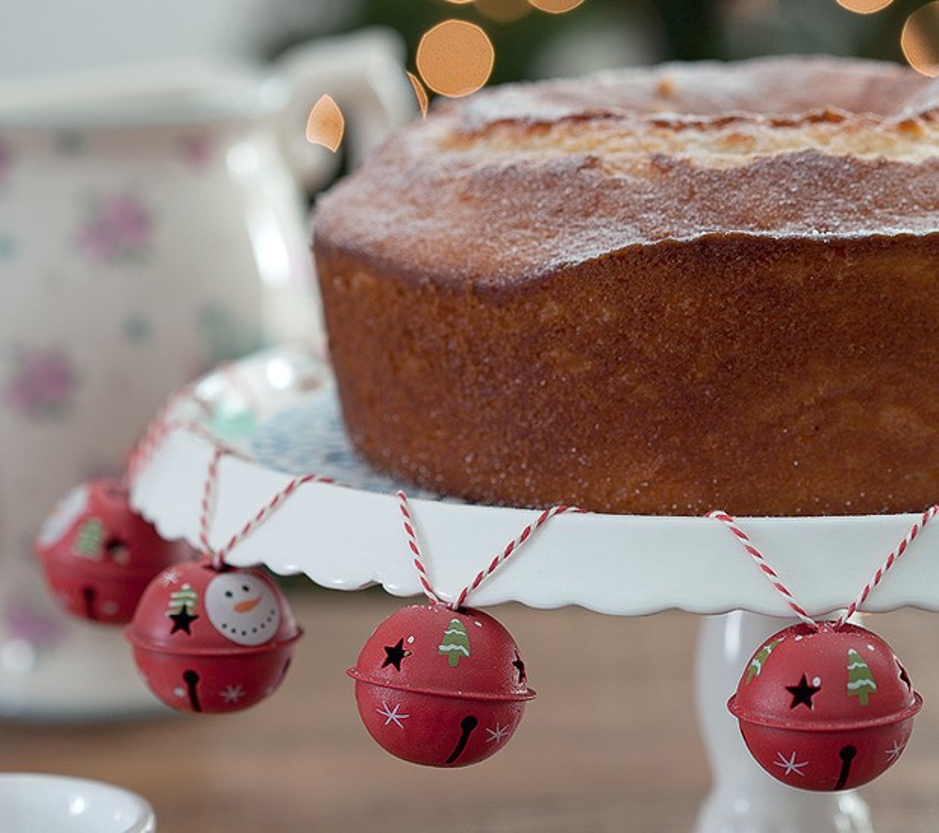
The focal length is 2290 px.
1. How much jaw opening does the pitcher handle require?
approximately 4.8 centimetres
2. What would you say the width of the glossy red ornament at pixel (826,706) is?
approximately 4.4 centimetres
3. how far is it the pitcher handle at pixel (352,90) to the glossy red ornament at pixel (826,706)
approximately 37.6 centimetres
